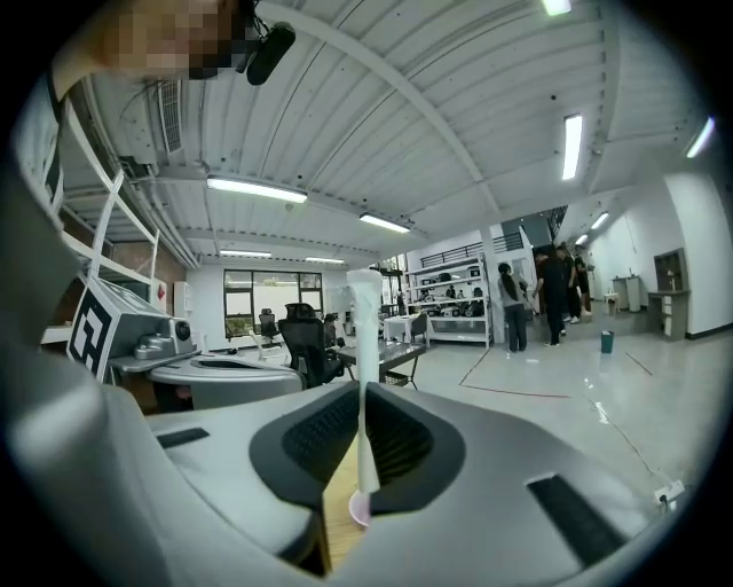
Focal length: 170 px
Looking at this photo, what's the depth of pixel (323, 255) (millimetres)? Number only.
4455
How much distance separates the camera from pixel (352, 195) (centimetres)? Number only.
241.5
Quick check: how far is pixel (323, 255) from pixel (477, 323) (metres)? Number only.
4.230
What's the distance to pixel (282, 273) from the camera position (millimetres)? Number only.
4510
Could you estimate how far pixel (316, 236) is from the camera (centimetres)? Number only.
369.2
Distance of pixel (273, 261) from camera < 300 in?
Yes
